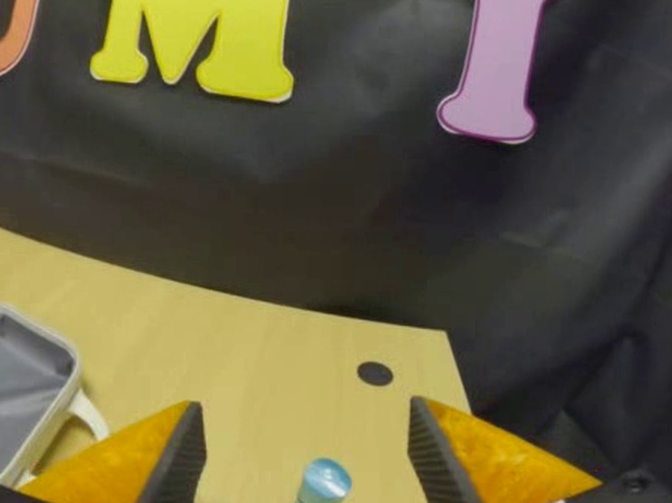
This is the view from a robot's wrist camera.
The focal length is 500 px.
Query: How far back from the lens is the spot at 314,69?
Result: It's roughly 64.6 centimetres from the lens.
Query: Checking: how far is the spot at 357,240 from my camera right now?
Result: Approximately 76.3 centimetres.
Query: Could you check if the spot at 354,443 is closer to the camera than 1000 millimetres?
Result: Yes
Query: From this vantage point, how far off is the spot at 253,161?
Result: 70.1 centimetres, roughly.
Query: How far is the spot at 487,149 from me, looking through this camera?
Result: Roughly 69.6 centimetres.
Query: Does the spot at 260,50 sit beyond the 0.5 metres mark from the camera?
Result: Yes
